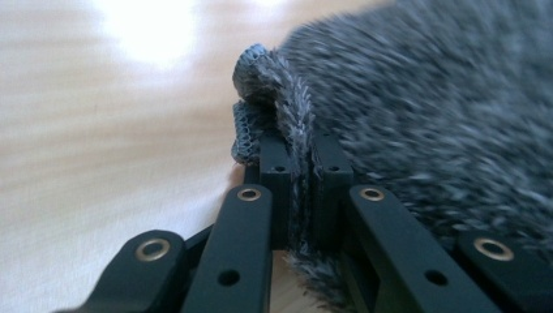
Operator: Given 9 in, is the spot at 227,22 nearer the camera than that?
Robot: no
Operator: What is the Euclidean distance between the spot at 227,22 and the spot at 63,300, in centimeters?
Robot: Estimated: 26.4 cm.
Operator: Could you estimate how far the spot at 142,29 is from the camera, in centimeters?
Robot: 24.9 cm from the camera.
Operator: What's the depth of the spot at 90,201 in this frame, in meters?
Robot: It's roughly 0.161 m from the lens.
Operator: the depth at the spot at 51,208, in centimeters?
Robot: About 15.3 cm.
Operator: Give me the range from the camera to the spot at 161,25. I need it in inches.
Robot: Close to 10.2 in.
